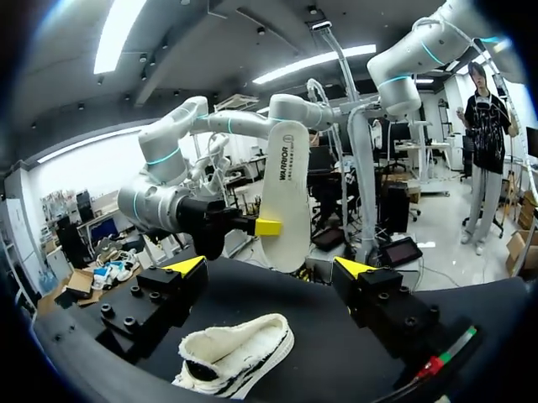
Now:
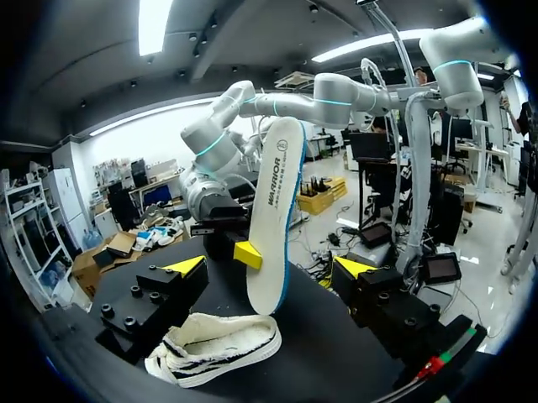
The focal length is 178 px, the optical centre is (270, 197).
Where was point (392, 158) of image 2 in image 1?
[336, 167]
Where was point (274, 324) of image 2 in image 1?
[283, 321]
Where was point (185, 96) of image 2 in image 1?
[128, 122]
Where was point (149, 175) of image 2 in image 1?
[94, 208]
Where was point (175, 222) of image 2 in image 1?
[130, 255]
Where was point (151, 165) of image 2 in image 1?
[96, 198]
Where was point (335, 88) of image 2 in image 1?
[289, 107]
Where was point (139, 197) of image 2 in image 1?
[87, 233]
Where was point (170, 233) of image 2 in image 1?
[127, 267]
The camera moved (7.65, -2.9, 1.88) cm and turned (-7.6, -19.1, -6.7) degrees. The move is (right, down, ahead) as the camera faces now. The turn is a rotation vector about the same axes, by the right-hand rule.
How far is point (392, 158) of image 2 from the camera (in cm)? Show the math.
Match in image 1: (336, 167)
Lens distortion: too large to triangulate
Depth by eye: about 113.8 cm
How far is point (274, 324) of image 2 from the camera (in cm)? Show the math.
Match in image 1: (283, 321)
Lens distortion: too large to triangulate
Depth by eye: about 23.2 cm
